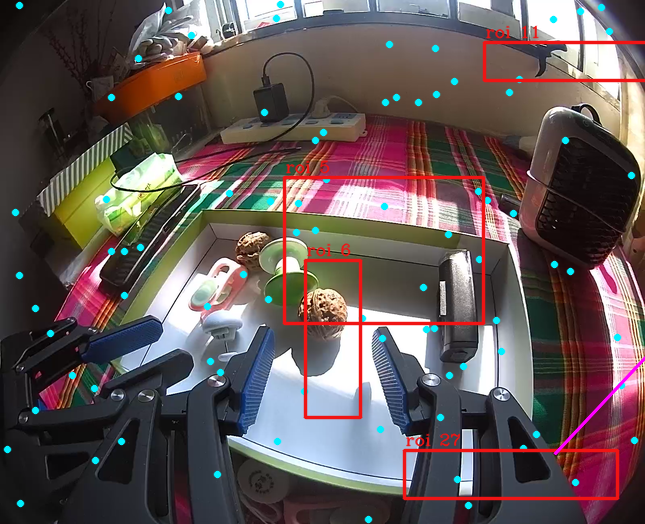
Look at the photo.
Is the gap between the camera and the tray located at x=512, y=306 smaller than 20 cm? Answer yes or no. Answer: yes
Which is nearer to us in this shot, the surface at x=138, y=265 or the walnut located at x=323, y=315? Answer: the walnut located at x=323, y=315
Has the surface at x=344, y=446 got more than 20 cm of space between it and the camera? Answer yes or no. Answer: no
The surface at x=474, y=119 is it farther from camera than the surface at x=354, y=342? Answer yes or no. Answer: yes
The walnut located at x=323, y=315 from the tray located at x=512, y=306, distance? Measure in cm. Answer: ~11.6 cm
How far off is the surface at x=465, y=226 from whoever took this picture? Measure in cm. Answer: ~19.4 cm
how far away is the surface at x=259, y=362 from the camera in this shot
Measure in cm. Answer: ~9.0 cm
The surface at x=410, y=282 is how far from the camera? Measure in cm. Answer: ~16.3 cm
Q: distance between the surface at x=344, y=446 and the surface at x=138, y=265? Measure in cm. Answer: ~24.5 cm
